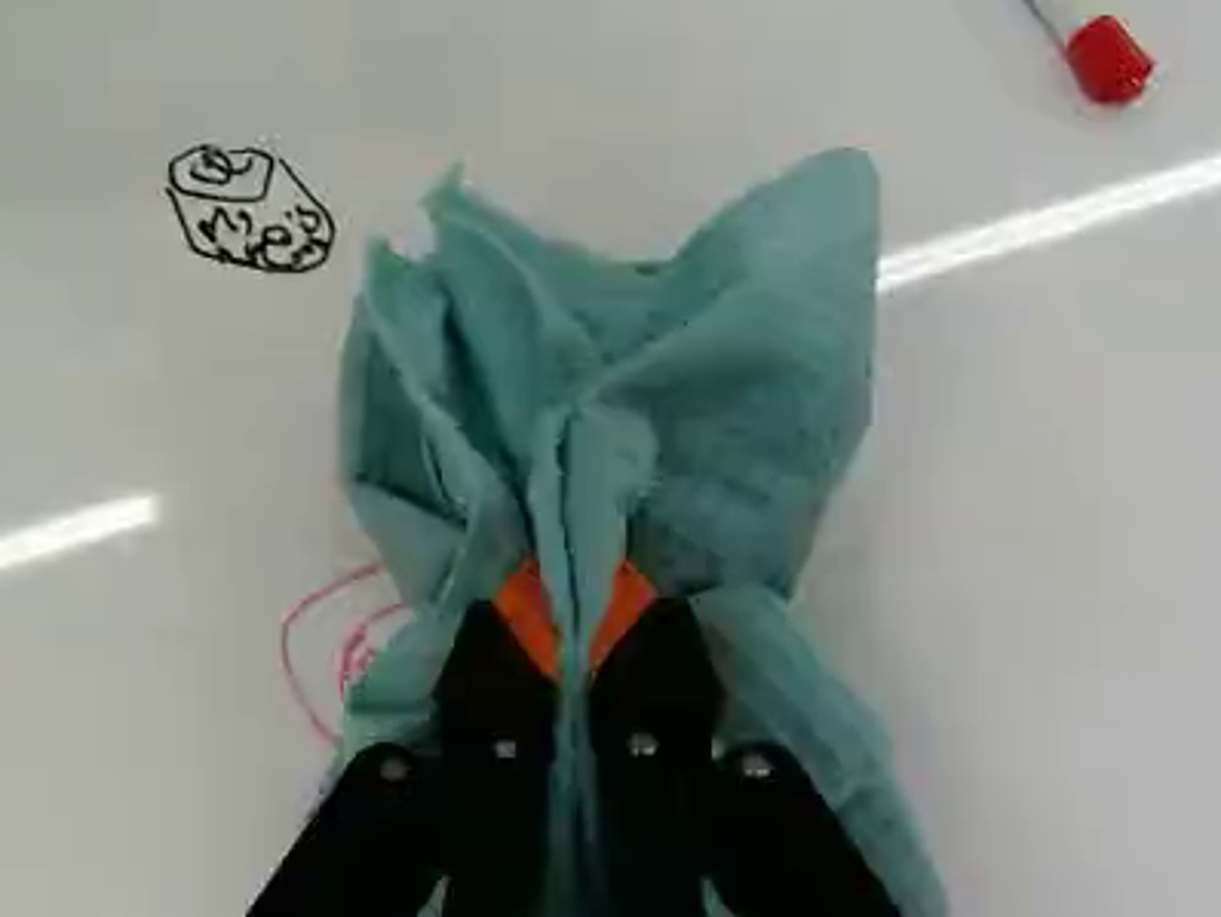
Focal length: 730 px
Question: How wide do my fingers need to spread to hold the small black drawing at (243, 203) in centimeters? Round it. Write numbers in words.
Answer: six centimetres

